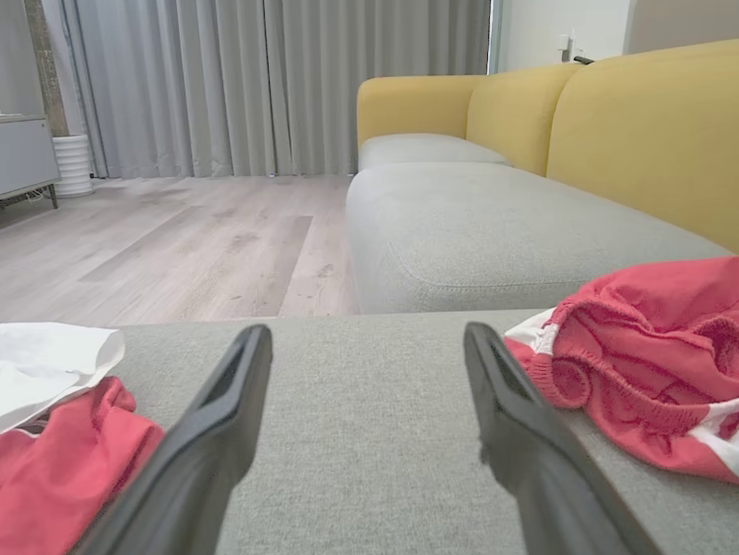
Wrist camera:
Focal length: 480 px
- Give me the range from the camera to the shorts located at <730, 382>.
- About 0.260 m.
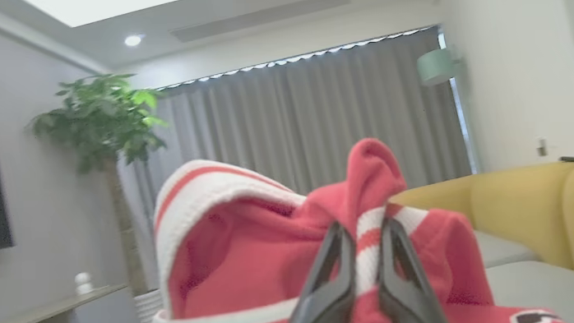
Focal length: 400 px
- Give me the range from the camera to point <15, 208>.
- About 2.560 m.
